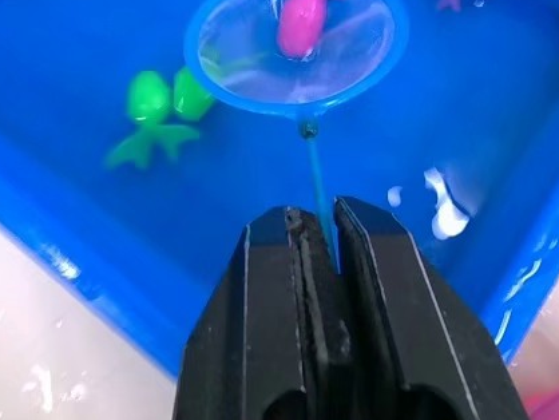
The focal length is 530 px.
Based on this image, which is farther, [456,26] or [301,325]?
[456,26]

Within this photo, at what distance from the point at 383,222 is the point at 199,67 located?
107 millimetres

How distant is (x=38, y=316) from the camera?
0.22 metres

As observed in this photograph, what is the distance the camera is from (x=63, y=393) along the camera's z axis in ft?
0.69

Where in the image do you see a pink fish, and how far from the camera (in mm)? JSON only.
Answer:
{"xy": [302, 19], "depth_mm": 171}

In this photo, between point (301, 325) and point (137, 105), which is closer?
point (301, 325)

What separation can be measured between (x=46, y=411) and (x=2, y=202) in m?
0.11

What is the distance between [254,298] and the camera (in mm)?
65

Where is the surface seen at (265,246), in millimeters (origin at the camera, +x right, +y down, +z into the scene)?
(-2, 5, 74)

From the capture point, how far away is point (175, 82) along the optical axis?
19.6cm

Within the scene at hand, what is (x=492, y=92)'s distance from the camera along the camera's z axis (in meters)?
0.19

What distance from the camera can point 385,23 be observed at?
0.16 meters

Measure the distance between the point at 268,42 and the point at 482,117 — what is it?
0.08 m

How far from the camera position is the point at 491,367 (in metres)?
0.06

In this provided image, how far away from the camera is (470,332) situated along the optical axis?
6.3 centimetres

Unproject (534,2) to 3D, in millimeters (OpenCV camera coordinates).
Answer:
(100, -81, 197)

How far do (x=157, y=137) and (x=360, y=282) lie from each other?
145 millimetres
